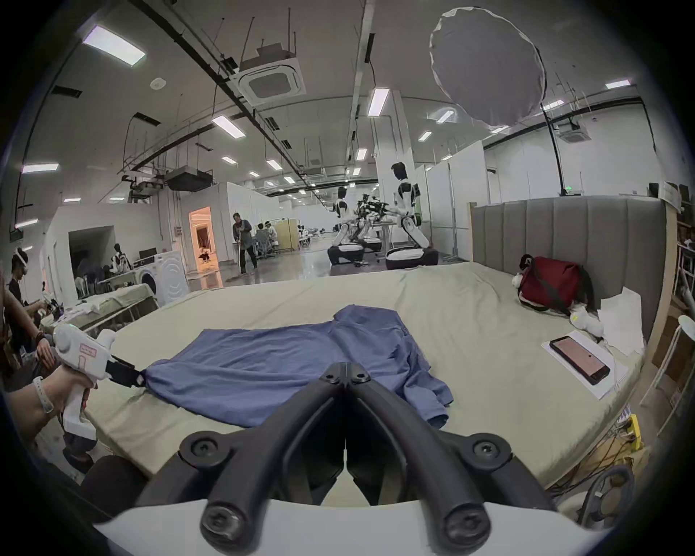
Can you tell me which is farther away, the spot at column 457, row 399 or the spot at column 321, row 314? Given the spot at column 457, row 399 and the spot at column 321, row 314, the farther one from the lens is the spot at column 321, row 314.
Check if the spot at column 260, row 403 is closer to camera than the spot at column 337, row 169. Yes
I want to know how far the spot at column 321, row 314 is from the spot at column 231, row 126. The estimated distance from the spot at column 231, row 126 to the spot at column 321, row 314 is 194.9 inches.
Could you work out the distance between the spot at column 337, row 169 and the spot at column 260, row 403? Measured point to point, the spot at column 337, row 169 and the spot at column 260, row 403 are 357.6 inches apart.
